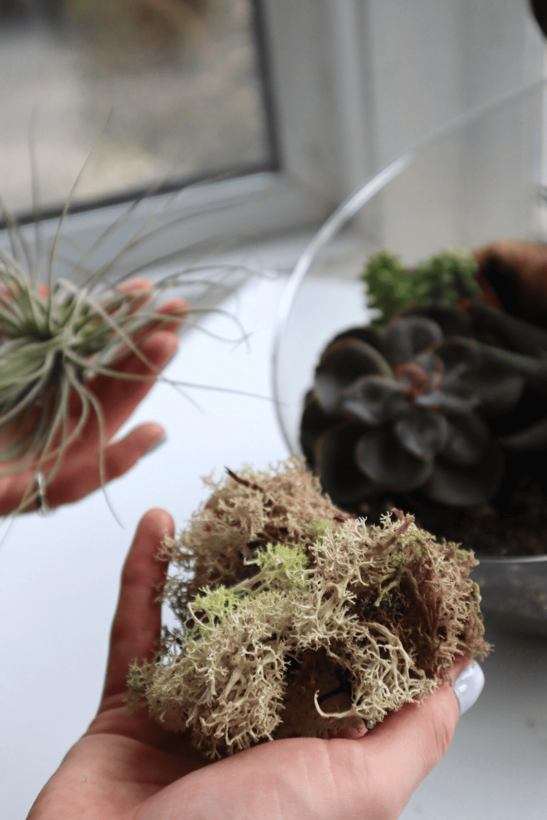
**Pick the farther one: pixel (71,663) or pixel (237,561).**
pixel (71,663)

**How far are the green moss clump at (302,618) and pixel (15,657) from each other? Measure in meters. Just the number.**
0.141

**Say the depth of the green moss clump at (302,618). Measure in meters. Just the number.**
0.264

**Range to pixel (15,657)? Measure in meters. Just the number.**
0.356

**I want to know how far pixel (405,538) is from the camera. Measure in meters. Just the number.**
0.269

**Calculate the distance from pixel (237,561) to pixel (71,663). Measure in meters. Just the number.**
0.090

